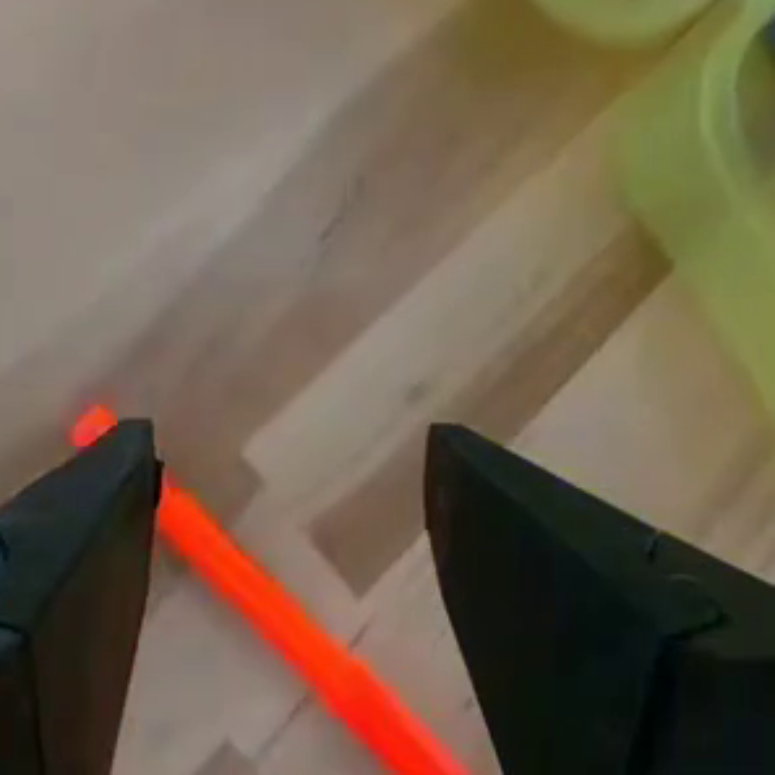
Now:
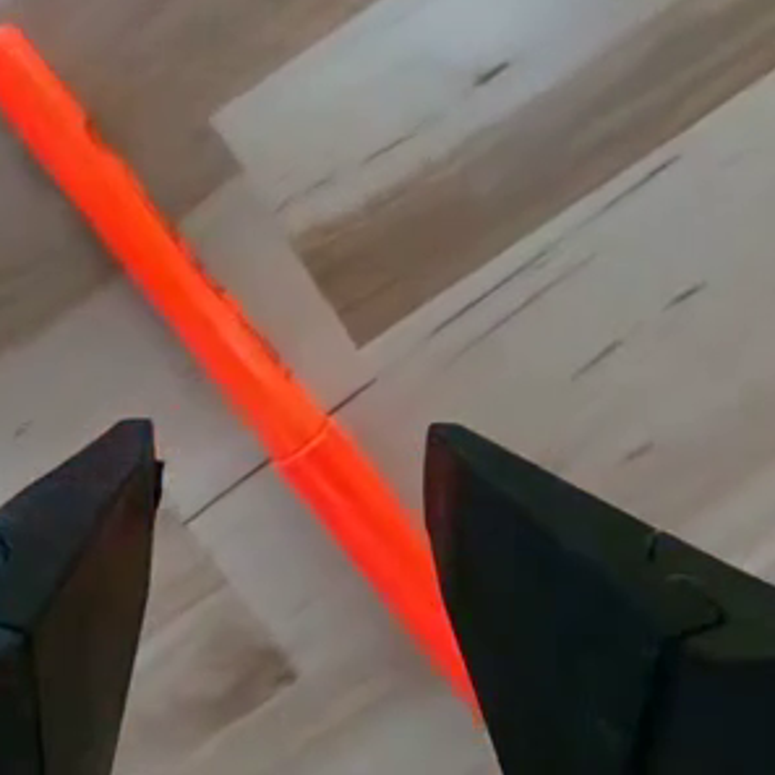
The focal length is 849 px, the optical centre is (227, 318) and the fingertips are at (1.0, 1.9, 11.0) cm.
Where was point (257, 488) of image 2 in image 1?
[305, 722]
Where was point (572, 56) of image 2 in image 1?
[465, 373]
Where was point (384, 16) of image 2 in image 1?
[346, 365]
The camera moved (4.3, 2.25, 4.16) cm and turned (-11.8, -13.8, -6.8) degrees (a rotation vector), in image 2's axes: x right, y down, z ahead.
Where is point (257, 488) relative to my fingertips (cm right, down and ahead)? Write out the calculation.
Same point in image 1: (305, 722)
Lens distortion: small
Without the rotation = (305, 722) rotated by (11.8, 13.8, 6.8) degrees = (468, 554)
Disparity in x = 468 - 257 = 211 px
Pixels from centre = 468 - 227 = 241 px
Depth = (focal length * move right - pixels from centre * move ahead) / disparity = (849 * 4.3 - 241 * 4.16) / 211 = (3650.7 - 1002.56) / 211 = 2648.14 / 211 = 12.6 cm
Right of the camera = (x - centre x) * depth / focal length = (257 - 227) * 12.6 / 849 = 0.4 cm
Down from the camera = (y - centre y) * depth / focal length = (488 - 318) * 12.6 / 849 = 2.5 cm
From the fingertips = (right, down, depth) - fingertips = (0.4, 2.5, 12.6) - (1.0, 1.9, 11.0) = (-0.6, 0.6, 1.6) cm
Would the fingertips close on that exact spot? maybe
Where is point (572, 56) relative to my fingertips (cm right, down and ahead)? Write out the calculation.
Same point in image 1: (465, 373)
Lens distortion: small
Without the rotation = (465, 373) rotated by (11.8, 13.8, 6.8) degrees = (710, 238)
Disparity in y = 238 - 56 = 182 px
Pixels from centre = 238 - 318 = -80 px
Depth = (focal length * move down - pixels from centre * move ahead) / disparity = (849 * 2.25 - (-80) * 4.16) / 182 = (1910.25 - (-332.8)) / 182 = 2243.05 / 182 = 12.3 cm
Right of the camera = (x - centre x) * depth / focal length = (572 - 227) * 12.3 / 849 = 5.0 cm
Down from the camera = (y - centre y) * depth / focal length = (56 - 318) * 12.3 / 849 = -3.8 cm
From the fingertips = (right, down, depth) - fingertips = (5.0, -3.8, 12.3) - (1.0, 1.9, 11.0) = (4.0, -5.7, 1.3) cm
Would the fingertips close on that exact spot? no
